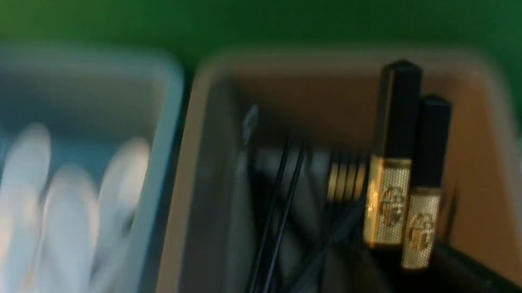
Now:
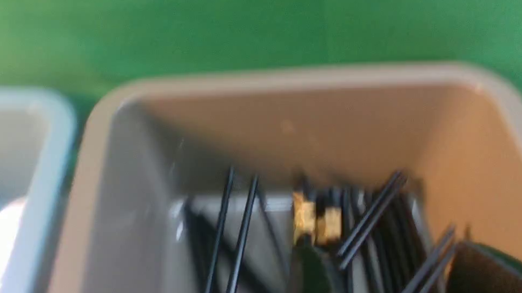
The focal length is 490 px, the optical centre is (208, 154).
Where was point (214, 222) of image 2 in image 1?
[272, 180]
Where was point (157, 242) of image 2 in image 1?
[228, 189]
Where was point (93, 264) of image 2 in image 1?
[196, 195]
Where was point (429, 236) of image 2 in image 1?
hidden
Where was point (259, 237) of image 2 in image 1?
[303, 190]
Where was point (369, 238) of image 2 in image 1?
hidden
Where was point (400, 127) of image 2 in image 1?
hidden
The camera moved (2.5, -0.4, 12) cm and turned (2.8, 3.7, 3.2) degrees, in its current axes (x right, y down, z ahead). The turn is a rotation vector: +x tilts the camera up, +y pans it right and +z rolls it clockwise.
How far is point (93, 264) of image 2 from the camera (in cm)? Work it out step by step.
In image 1: (196, 195)
Lens distortion: small
Without the rotation = (196, 195) rotated by (-2.8, -3.7, -3.2) degrees = (167, 221)
Disparity in x = 167 - 93 = 74 px
Pixels from centre = 167 - 208 = -41 px
Depth = (focal length * move right - pixels from centre * move ahead) / disparity = (490 * 2.5 - (-41) * 12) / 74 = (1225 - (-492)) / 74 = 1717 / 74 = 23.2 cm
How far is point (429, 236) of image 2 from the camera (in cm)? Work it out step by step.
In image 1: hidden, so can't triangulate
Depth ≈ 29.5 cm
